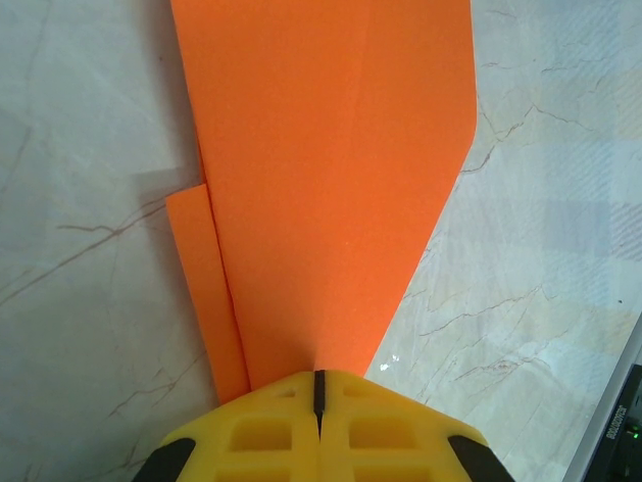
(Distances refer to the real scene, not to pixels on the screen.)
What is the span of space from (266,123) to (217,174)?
14 mm

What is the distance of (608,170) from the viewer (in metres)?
0.264

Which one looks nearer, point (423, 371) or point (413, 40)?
point (413, 40)

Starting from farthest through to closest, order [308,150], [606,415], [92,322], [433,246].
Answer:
1. [606,415]
2. [433,246]
3. [308,150]
4. [92,322]

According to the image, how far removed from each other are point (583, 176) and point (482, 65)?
13.3cm

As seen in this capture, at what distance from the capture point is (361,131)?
3.67 inches

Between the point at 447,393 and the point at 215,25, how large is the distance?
0.134 meters

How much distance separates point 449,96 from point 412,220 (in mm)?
38

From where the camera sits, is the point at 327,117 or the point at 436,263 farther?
the point at 436,263

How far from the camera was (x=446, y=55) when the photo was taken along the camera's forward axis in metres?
0.112

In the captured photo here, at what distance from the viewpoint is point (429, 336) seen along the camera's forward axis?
130 mm

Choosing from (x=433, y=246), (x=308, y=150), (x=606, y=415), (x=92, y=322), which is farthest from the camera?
(x=606, y=415)

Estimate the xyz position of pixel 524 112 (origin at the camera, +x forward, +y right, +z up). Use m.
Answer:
(0.162, 0.082, 0.052)

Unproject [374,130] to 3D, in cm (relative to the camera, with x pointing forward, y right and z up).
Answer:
(9.6, 1.3, 2.6)

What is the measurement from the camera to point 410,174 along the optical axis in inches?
4.28

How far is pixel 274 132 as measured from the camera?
0.077 meters

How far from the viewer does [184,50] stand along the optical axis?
0.212 ft

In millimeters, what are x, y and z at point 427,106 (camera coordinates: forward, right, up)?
(109, 29, 36)

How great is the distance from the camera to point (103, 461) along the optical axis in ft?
0.211

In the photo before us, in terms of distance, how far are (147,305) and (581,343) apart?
11.26 inches

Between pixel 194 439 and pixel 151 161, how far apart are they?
0.044 metres

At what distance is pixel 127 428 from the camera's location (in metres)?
0.066

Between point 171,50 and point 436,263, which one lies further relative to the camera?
point 436,263
